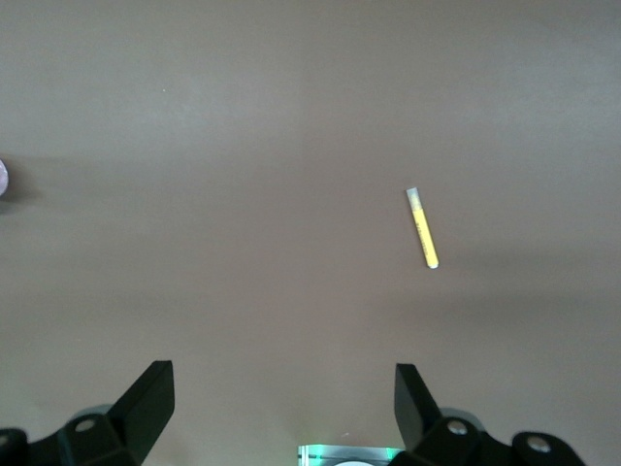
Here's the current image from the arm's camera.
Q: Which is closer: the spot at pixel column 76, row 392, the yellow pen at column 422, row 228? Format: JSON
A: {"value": "yellow pen at column 422, row 228"}
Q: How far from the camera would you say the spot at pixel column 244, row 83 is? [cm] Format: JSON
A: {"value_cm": 57.4}
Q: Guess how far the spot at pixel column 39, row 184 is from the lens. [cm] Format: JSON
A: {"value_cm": 62.8}
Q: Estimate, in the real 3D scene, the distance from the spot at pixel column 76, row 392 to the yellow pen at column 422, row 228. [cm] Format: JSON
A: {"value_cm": 70.0}
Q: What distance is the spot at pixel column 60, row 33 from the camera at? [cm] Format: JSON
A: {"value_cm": 57.9}
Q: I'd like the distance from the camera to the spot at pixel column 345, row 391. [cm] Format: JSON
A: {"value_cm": 66.0}
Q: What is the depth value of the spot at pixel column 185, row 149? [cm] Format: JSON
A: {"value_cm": 59.9}
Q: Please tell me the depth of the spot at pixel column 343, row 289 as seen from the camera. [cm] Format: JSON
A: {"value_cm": 62.5}
